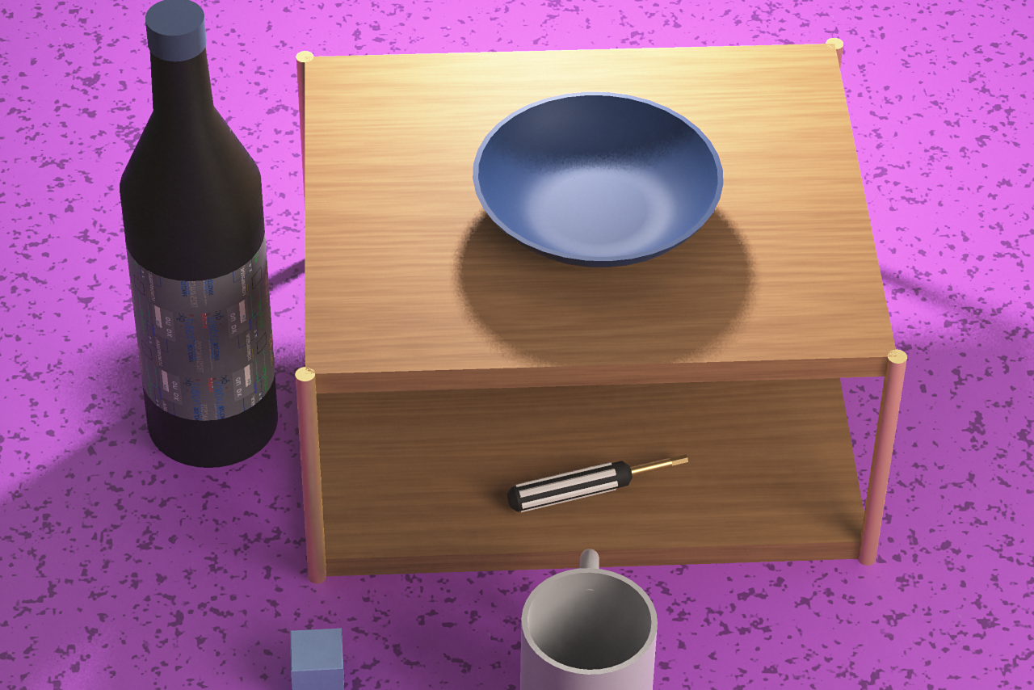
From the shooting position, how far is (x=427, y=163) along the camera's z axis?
5.244 feet

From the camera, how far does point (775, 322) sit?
1.515 m

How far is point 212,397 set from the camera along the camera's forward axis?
161.5 cm

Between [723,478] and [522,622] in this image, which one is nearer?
[522,622]

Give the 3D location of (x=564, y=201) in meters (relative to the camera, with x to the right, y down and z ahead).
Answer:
(0.026, -0.078, 1.572)

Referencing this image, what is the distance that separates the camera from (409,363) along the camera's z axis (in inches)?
58.70

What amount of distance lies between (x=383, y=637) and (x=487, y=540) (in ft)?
0.267

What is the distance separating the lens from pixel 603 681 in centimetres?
144.7

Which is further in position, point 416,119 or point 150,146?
point 416,119

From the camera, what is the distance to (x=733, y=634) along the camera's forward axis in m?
1.576

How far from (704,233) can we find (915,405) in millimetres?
213

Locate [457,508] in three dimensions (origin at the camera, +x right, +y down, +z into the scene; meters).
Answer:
(-0.033, 0.092, 1.618)

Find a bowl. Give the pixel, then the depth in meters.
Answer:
[598,178], 1.585 meters

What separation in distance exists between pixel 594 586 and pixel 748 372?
137 millimetres

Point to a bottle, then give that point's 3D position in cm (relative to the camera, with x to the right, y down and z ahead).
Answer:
(197, 260), at (-17.0, -4.5, 153.9)

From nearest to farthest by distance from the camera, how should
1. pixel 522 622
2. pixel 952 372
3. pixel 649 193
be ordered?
pixel 522 622 → pixel 649 193 → pixel 952 372

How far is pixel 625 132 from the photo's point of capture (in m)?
1.597

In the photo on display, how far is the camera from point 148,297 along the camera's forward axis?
1.571 meters

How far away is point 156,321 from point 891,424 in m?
0.403
